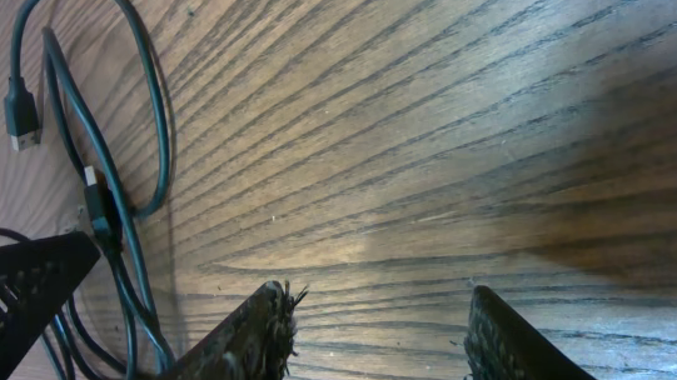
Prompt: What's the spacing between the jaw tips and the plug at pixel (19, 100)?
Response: About 24.9 centimeters.

